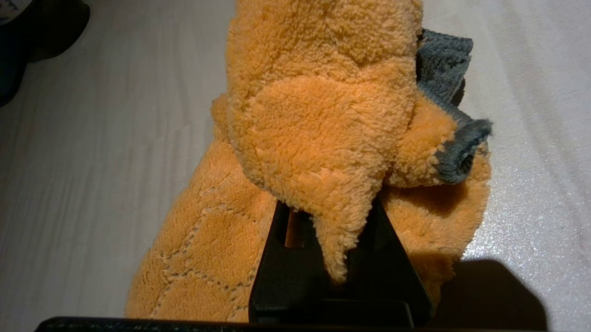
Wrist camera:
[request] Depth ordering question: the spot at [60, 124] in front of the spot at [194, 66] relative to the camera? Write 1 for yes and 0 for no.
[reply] 0
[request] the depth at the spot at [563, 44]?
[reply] ~4.7in
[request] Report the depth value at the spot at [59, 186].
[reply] ~8.5in
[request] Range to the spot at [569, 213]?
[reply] ~4.1in
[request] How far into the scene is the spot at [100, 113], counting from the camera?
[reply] ~8.8in
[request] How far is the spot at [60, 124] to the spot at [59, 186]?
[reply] ~2.3in
